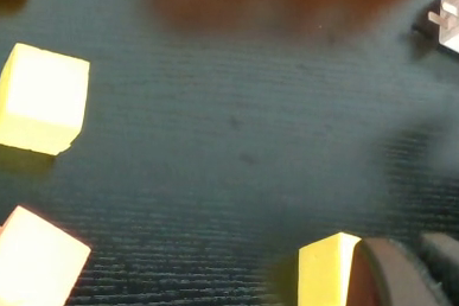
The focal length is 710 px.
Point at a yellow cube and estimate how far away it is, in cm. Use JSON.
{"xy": [38, 115], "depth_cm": 31.8}
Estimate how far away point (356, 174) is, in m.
0.42
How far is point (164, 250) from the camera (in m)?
0.36
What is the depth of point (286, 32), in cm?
44.8
